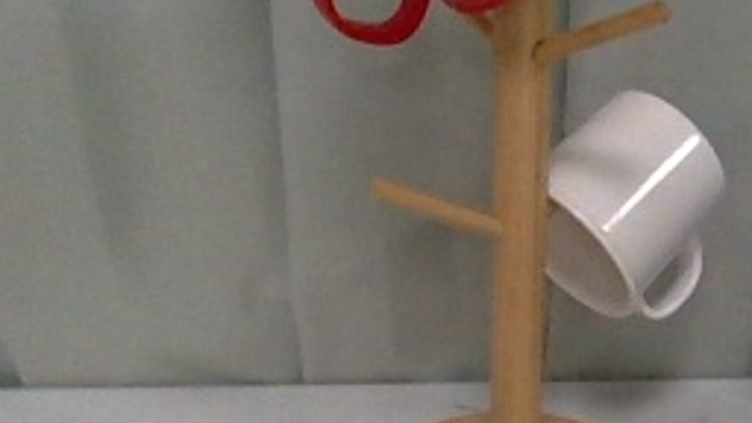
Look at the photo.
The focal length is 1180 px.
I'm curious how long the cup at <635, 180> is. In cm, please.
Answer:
9.1 cm end to end.
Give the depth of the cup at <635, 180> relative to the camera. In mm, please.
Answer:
About 456 mm.
